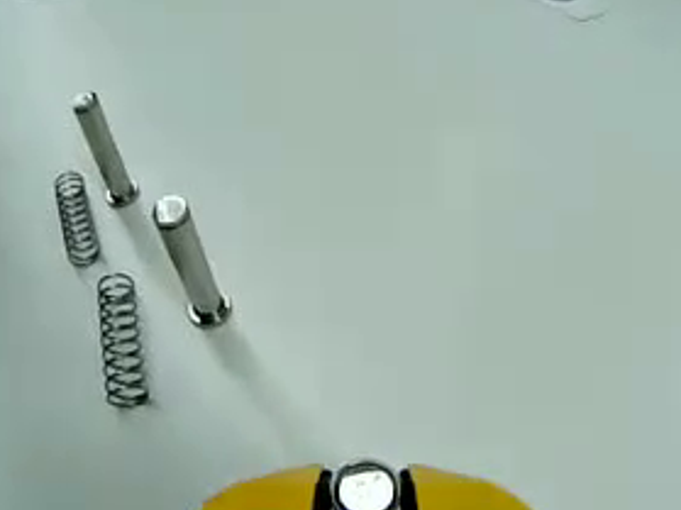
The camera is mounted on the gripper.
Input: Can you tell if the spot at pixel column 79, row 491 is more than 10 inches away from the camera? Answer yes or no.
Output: no
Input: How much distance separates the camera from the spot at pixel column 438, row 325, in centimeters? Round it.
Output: Roughly 19 centimeters from the viewpoint.
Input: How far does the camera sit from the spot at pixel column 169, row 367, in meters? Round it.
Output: The camera is 0.18 meters from the spot at pixel column 169, row 367.
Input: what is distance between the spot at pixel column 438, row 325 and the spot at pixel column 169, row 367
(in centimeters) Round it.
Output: Around 10 centimeters.
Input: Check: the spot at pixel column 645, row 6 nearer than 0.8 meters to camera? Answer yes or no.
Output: yes
